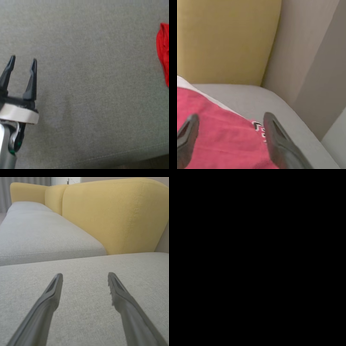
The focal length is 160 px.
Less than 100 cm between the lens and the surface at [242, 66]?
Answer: yes
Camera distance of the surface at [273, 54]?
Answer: around 56.1 cm
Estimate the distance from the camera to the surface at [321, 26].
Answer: around 41.5 cm
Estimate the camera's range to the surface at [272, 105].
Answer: around 41.5 cm
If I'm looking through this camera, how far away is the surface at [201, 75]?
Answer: around 49.2 cm
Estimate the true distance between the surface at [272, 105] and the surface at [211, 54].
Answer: around 23.1 cm
